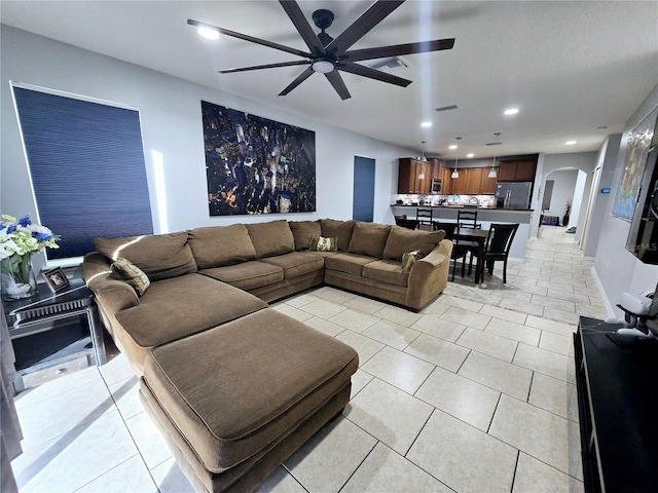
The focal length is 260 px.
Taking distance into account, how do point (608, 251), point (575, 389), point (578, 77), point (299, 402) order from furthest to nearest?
point (608, 251), point (578, 77), point (575, 389), point (299, 402)

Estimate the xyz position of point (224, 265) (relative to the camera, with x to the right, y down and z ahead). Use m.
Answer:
(-1.27, 0.23, 3.21)

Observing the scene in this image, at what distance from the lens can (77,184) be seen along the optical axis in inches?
97.3

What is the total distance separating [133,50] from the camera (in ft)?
7.98

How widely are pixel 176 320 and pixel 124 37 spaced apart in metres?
2.40

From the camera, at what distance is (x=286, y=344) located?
154 cm

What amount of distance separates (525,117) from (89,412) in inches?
239

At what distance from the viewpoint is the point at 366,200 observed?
6242 mm

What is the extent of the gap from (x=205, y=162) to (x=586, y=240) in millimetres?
7682

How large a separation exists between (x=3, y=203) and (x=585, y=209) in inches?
433

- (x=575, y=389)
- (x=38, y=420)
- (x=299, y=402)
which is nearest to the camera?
(x=299, y=402)

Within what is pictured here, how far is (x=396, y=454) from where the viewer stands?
4.62 feet

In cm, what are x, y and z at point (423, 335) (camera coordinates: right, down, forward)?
(92, 87, 259)

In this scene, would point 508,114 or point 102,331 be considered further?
point 508,114

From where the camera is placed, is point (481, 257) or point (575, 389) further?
point (481, 257)

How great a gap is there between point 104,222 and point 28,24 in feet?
5.27

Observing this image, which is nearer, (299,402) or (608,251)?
(299,402)

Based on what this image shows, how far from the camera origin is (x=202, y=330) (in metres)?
1.78

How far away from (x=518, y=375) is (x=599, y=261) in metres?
3.94

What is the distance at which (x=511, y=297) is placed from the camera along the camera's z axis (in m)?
3.57

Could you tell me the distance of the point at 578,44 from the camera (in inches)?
85.4

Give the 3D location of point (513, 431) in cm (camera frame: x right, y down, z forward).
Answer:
(108, 109, 155)

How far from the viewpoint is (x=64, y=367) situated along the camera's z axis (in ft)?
6.34
